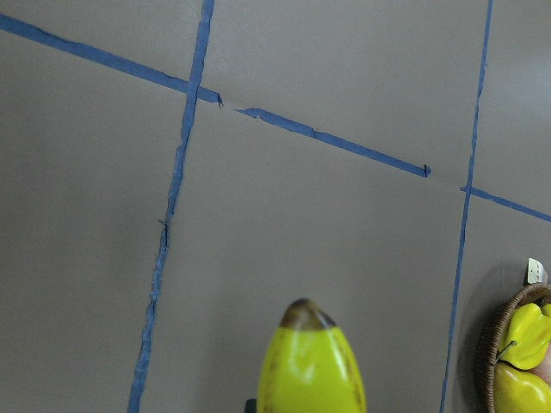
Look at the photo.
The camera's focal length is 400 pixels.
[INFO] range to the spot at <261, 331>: 14.3 inches.
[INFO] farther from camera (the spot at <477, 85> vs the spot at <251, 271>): The spot at <477, 85>.
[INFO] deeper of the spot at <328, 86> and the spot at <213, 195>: The spot at <328, 86>.
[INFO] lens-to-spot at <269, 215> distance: 14.4 inches.
